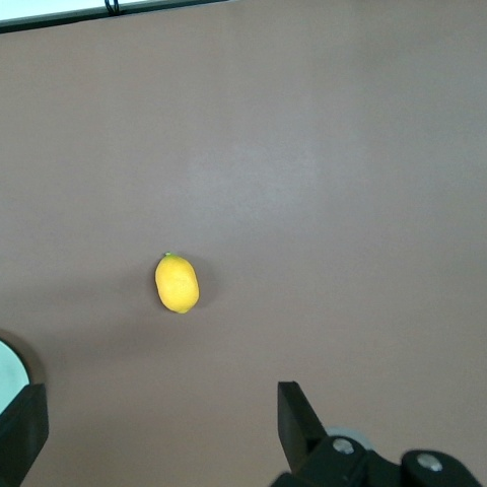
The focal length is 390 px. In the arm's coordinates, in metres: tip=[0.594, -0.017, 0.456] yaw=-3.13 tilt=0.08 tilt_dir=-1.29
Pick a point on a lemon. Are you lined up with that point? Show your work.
Lemon: pixel (177, 281)
Going straight down, the gripper lands at: (185, 274)
Gap right in the image: about -0.012 m
Gap up in the image: about -0.010 m
Image right, in the arm's axes = (cos(yaw), sin(yaw)) = (cos(-3.13), sin(-3.13)) = (-1.000, -0.012)
Image up, in the arm's axes = (-sin(yaw), cos(yaw)) = (0.012, -1.000)
Move = gap right * image right + gap up * image up = -0.012 * (-1.000, -0.012) + (-0.010) * (0.012, -1.000) = (0.012, 0.010) m
Target = tip + move = (0.594, -0.017) + (0.012, 0.010) = (0.606, -0.007) m
Distance to move = sqrt(0.012^2 + 0.010^2) = 0.016 m
Lined up (within 0.02 m)? 0.016 < 0.02, so yes
